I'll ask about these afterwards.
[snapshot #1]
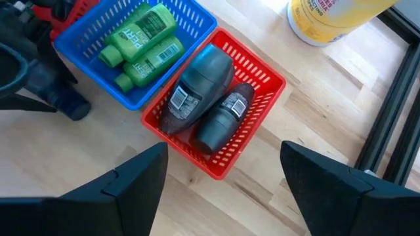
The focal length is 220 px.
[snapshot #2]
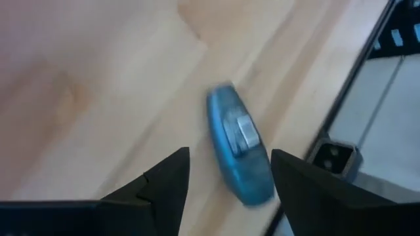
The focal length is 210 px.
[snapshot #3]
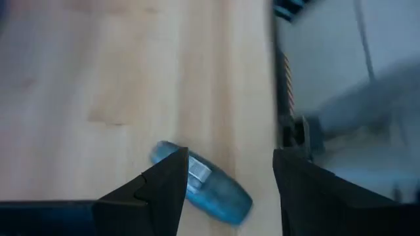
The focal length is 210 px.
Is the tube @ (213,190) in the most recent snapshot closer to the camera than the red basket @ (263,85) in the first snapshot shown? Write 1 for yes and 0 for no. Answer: 1
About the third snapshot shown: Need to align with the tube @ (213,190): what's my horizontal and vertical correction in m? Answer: Left: 0.009m, then down: 0.073m.
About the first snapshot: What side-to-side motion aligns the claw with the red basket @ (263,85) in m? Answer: Right: 0.064m.
